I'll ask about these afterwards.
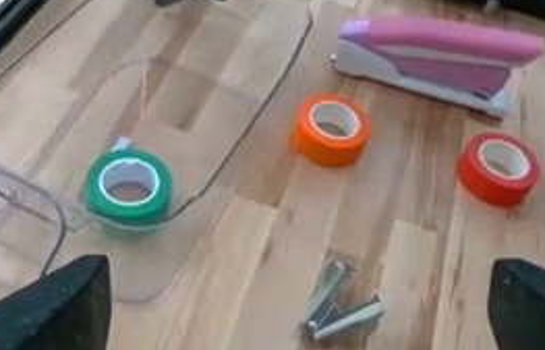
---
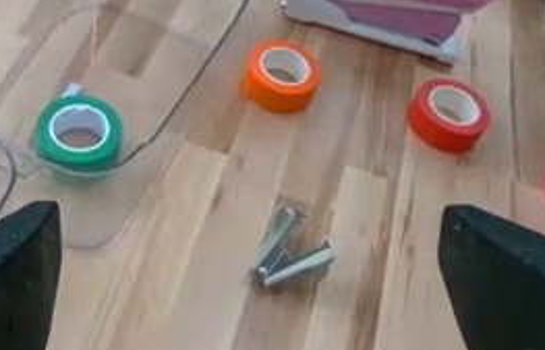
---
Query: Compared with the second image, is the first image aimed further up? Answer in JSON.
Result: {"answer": "yes"}
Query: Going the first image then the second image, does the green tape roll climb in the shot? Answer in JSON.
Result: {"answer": "yes"}
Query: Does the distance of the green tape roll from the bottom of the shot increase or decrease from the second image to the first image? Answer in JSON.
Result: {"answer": "decrease"}
